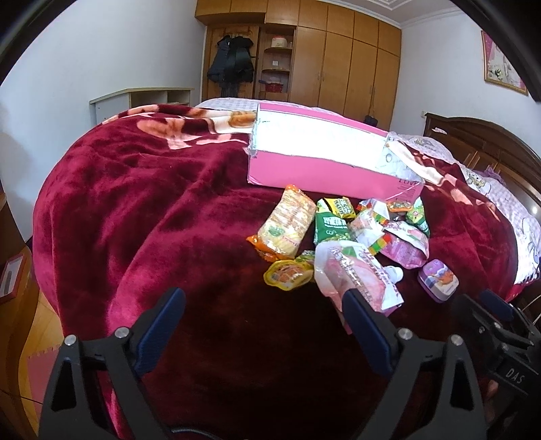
If the robot turned its wrist camera as little as possible so that the pink spouted jelly pouch just slipped out of view, would it turn left or right? Left.
Would a gripper starting at the left edge of the image have less or more risk of hitting the pink spouted jelly pouch than one at the right edge? Less.
If you moved straight from the lens to each object at the same pace, which trip, to the yellow cracker pack or the pink spouted jelly pouch, would be quicker? The pink spouted jelly pouch.
